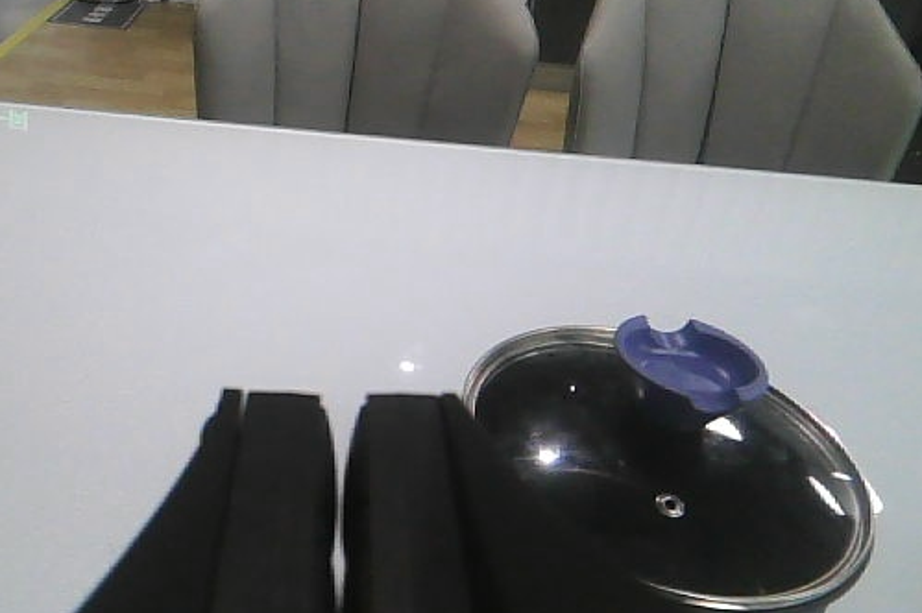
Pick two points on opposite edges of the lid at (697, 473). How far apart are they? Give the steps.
Actual span ≈ 17.3 cm
Endpoints: (528, 332), (835, 589)
Apparent span = sqrt((835 - 528)^2 + (589 - 332)^2) = 400 px
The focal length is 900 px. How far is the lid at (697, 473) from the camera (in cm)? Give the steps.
Distance = focal length * actual span / apparent span = 900 * 17.3 / 400 = 38.9 cm
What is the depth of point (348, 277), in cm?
67.2
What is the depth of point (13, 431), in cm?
49.6
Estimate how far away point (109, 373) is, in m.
0.547
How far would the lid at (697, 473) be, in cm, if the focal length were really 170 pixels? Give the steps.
Distance = focal length * actual span / apparent span = 170 * 17.3 / 400 = 7.4 cm
